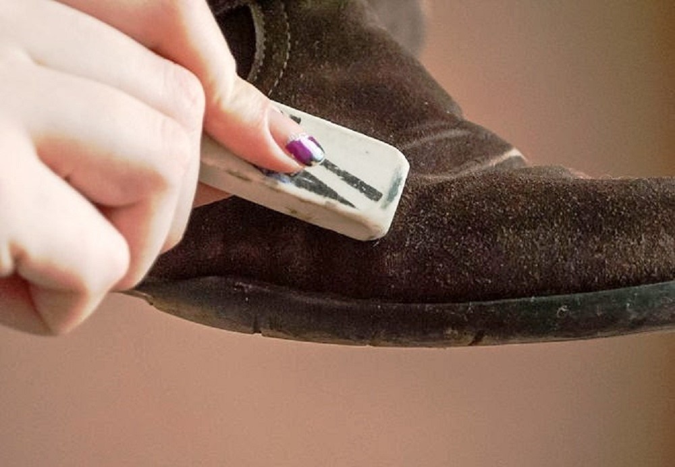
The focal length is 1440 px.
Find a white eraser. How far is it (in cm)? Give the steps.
Location: (325, 185)
Endpoints: (201, 167), (401, 189)
Size in the image = √((401 − 201)² + (189 − 167)²) = 201 px
Physical size ≈ 4.6 cm
Distance = focal length × physical size ÷ size in the image = 1440 × 4.6 ÷ 201 = 33.0 cm
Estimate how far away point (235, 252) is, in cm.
35.5
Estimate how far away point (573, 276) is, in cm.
33.3
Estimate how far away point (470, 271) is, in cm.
33.8
